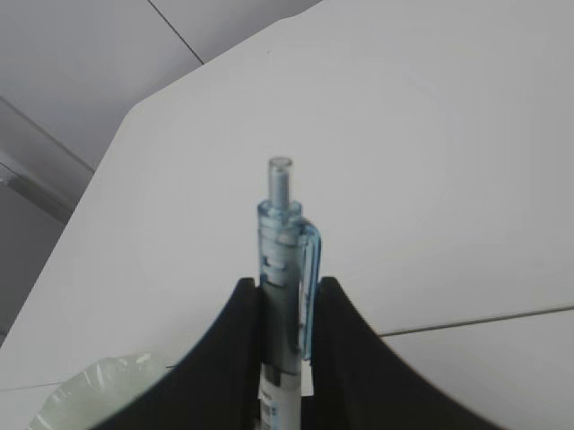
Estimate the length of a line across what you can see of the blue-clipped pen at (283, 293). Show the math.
Real size ≈ 1.2 cm
Endpoints: (265, 293), (315, 293)
Size in the image = 315 − 265 = 50 px
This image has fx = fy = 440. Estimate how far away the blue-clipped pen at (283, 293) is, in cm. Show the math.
Distance from the camera = focal length × real size ÷ size in the image = 440 × 1.2 ÷ 50 = 10.6 cm
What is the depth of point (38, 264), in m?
1.19
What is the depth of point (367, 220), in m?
0.38
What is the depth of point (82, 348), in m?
0.51
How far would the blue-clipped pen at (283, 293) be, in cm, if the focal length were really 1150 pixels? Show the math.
Distance from the camera = focal length × real size ÷ size in the image = 1150 × 1.2 ÷ 50 = 27.6 cm
